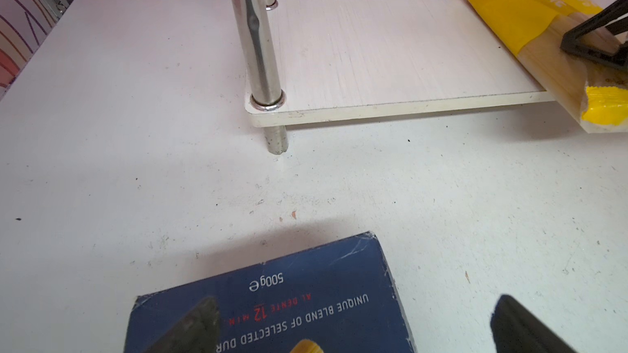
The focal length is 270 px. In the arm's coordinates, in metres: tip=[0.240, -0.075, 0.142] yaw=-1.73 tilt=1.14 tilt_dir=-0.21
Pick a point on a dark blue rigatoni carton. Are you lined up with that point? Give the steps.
Dark blue rigatoni carton: at (299, 325)
Going straight down, the gripper lands at: (339, 344)
Gap right in the image: about -0.022 m
Gap up in the image: about 0.008 m
Image right, in the arm's axes = (cos(yaw), sin(yaw)) = (cos(-1.73), sin(-1.73)) = (-0.159, -0.987)
Image up, in the arm's axes = (-sin(yaw), cos(yaw)) = (0.987, -0.159)
Move = gap right * image right + gap up * image up = -0.022 * (-0.159, -0.987) + 0.008 * (0.987, -0.159) = (0.011, 0.020) m
Goal = tip + move = (0.240, -0.075) + (0.011, 0.020) = (0.251, -0.055) m
Length of the move = sqrt(0.011^2 + 0.020^2) = 0.023 m
Lined up (within 0.02 m)? 0.023 >= 0.02, so no
